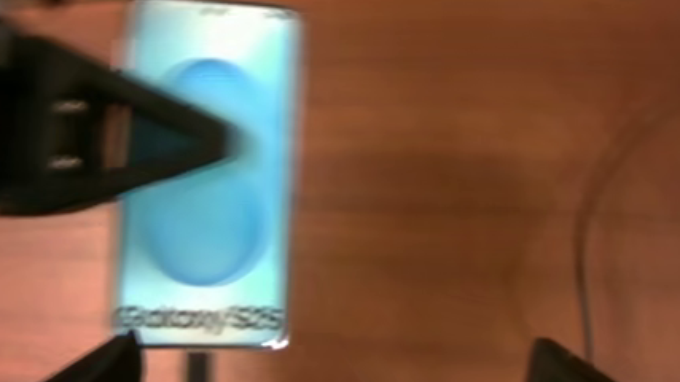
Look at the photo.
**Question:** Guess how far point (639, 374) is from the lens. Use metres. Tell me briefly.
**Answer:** Point (639, 374) sits 0.338 metres from the camera.

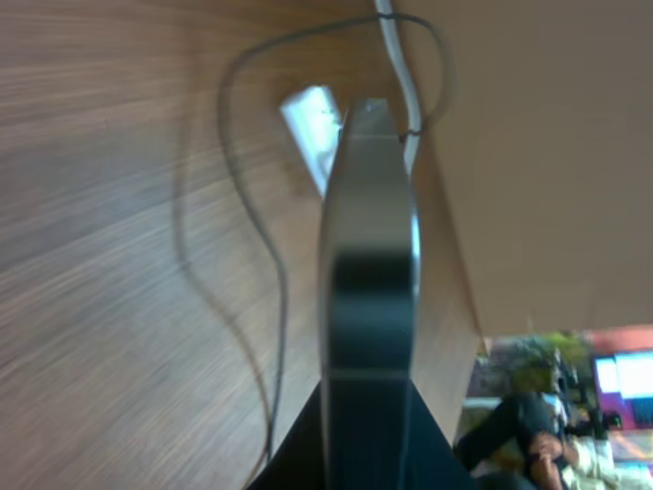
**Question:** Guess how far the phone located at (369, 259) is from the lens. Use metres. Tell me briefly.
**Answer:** The phone located at (369, 259) sits 0.056 metres from the camera.

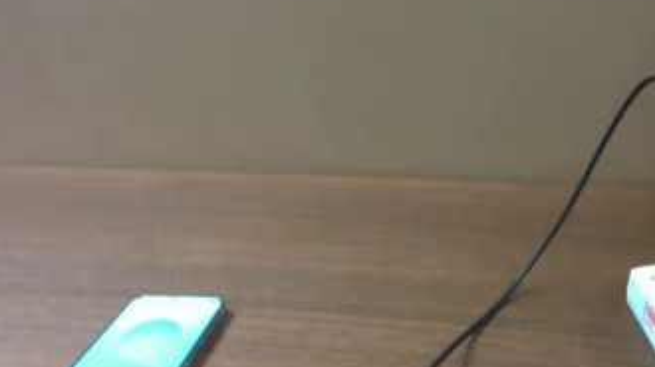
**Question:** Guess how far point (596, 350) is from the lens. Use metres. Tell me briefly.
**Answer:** Point (596, 350) sits 0.379 metres from the camera.

